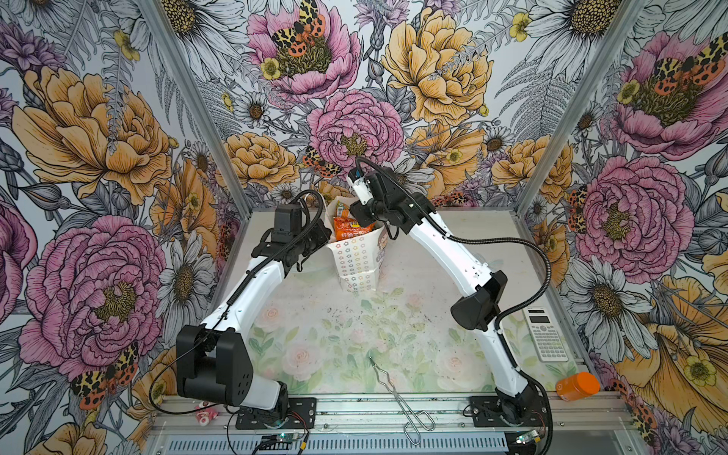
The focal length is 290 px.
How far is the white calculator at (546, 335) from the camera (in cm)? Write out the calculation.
Actual size ≈ 8.9 cm
Edges: (532, 339), (559, 331)
Size in the image = √((559 - 532)² + (339 - 331)²) = 28 px
Depth = focal length × actual size / size in the image = 290 × 8.9 / 28 = 92.2 cm
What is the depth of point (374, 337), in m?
0.891
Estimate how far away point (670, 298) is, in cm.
65.4
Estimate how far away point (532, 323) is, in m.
0.903
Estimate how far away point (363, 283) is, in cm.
93.6
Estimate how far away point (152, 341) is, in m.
0.743
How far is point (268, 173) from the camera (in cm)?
113.9
